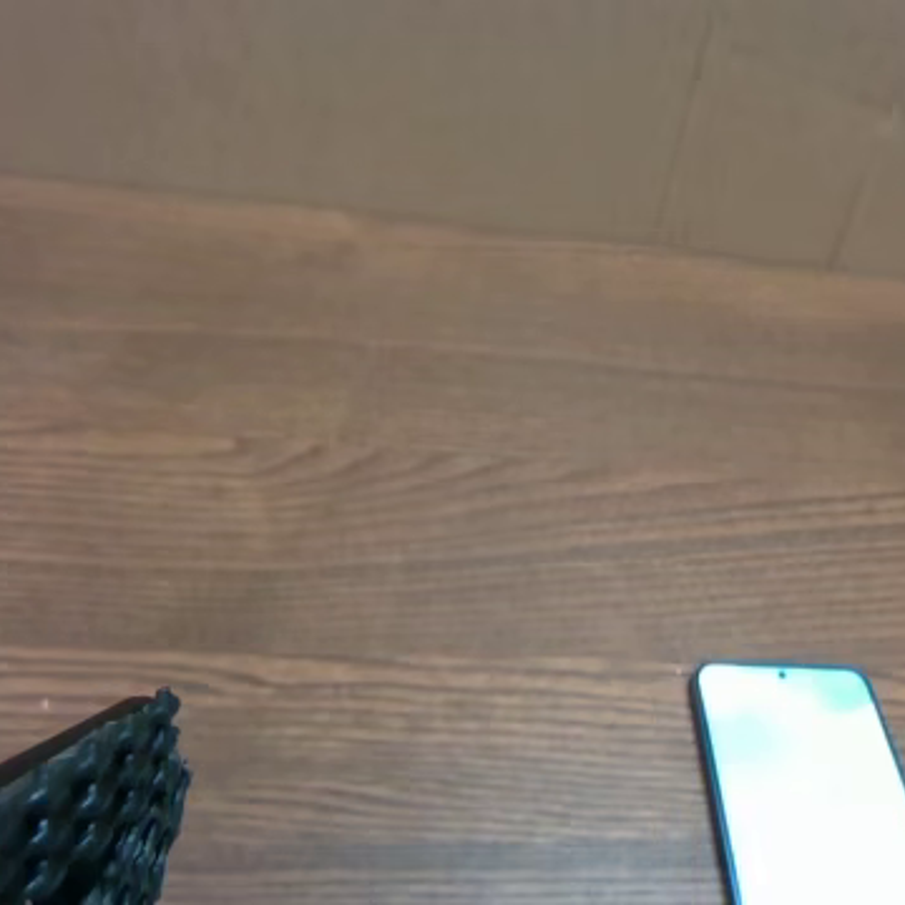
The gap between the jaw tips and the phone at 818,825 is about 23 centimeters.
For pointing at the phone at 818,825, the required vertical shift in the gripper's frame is down.
